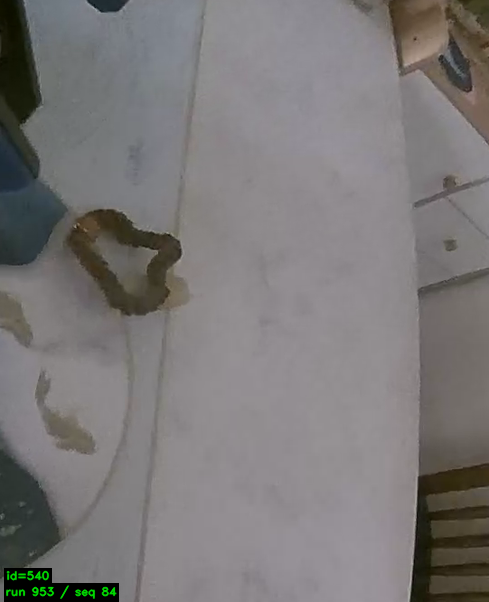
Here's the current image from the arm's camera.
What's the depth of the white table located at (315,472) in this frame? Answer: 488 millimeters.
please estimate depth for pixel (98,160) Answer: 420 millimeters.
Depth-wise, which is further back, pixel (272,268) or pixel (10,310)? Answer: Pixel (272,268).
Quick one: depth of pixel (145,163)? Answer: 449 millimeters.
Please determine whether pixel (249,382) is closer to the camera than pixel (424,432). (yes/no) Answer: Yes.
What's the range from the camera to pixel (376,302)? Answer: 612 millimeters.
